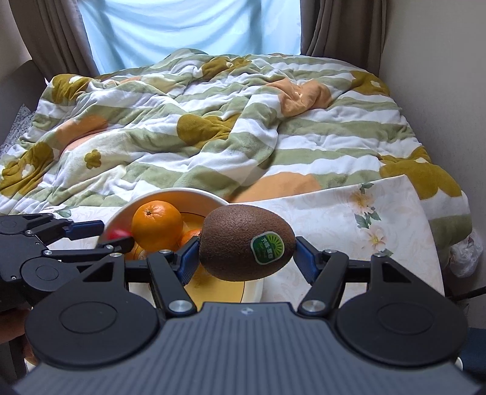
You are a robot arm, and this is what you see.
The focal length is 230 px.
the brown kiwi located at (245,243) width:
5.3cm
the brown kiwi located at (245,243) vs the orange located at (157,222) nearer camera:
the brown kiwi
